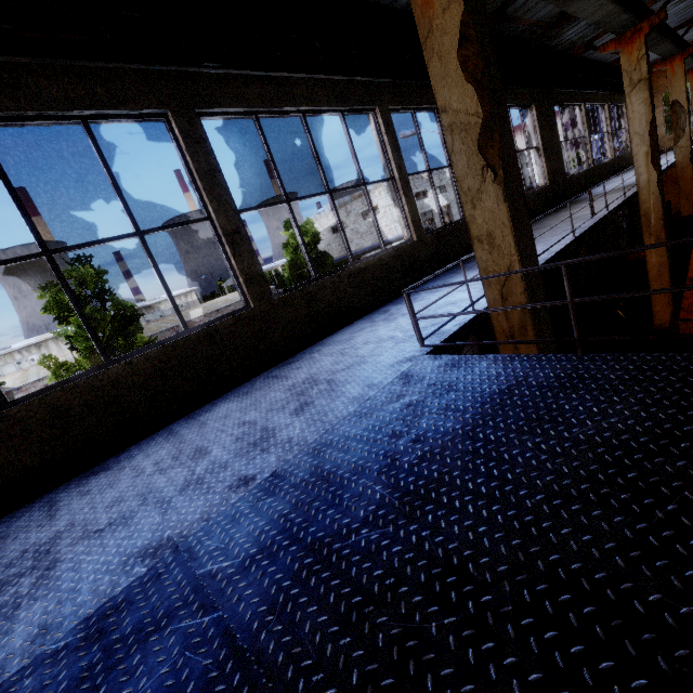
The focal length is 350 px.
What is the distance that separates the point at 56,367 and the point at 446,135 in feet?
61.5

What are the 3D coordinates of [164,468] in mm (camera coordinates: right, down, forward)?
(-1617, 1079, 3070)

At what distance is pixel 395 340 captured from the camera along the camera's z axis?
14.0 feet

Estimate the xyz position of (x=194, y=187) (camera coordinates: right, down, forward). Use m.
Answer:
(-2.01, -2.10, 4.59)

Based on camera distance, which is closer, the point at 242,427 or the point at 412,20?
the point at 242,427

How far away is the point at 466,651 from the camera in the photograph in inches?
40.5

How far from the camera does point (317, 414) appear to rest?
9.87ft

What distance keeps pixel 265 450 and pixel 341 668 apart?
172cm

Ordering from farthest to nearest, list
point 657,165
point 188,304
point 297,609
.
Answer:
point 188,304, point 657,165, point 297,609

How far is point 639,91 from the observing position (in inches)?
339

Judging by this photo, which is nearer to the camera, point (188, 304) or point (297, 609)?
point (297, 609)

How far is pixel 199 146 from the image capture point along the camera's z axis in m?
4.56

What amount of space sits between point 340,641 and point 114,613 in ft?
4.02

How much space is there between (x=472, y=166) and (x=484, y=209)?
45 centimetres

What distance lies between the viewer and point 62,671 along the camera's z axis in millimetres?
1454

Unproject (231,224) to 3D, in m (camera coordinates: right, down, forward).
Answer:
(-1.60, -1.69, 4.80)

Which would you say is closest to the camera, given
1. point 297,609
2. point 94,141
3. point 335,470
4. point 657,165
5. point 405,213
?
point 297,609

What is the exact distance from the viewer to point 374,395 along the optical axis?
9.71ft

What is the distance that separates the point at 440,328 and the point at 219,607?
2.98 meters

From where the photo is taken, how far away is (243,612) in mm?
1419

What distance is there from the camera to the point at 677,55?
42.6 ft

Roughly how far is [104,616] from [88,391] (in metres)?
2.76
